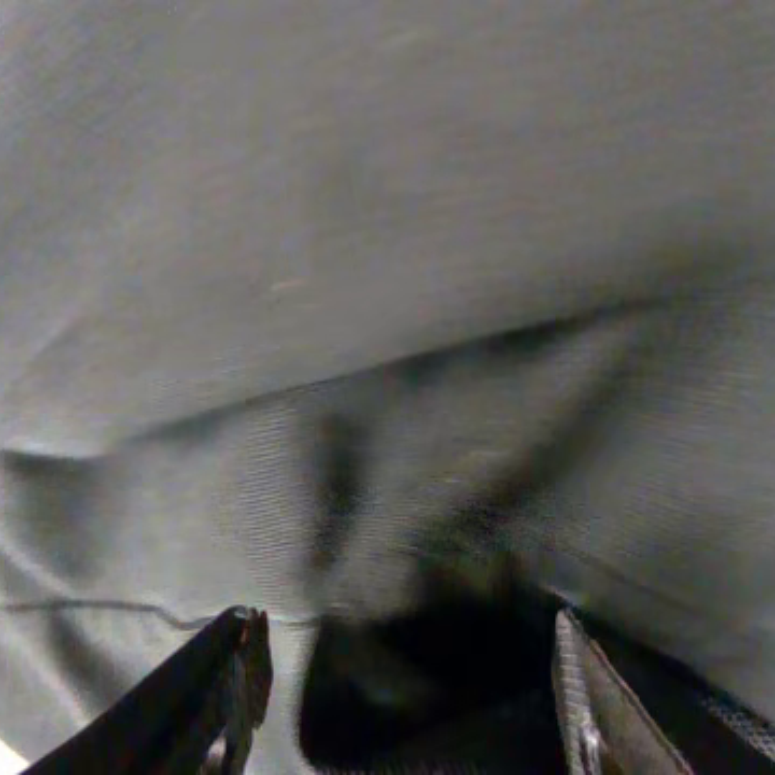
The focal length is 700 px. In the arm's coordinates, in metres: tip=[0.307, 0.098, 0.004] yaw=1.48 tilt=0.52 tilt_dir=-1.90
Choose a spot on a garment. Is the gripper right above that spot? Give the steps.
Garment: at (272, 304)
Spot straight below the gripper: (452, 593)
Gap right in the image ≈ -0.033 m
Gap up in the image ≈ 0.040 m
Image right, in the arm's axes = (cos(yaw), sin(yaw)) = (cos(1.48), sin(1.48)) = (0.091, 0.996)
Image up, in the arm's axes = (-sin(yaw), cos(yaw)) = (-0.996, 0.091)
Move = gap right × image right + gap up × image up = -0.033 × (0.091, 0.996) + 0.040 × (-0.996, 0.091) = (-0.043, -0.029) m
Goal = tip + move = (0.307, 0.098) + (-0.043, -0.029) = (0.264, 0.069) m
Length of the move = √((-0.043)² + (-0.029)²) = 0.052 m
Lined up (within 0.02 m)? 0.052 ≥ 0.02, so no
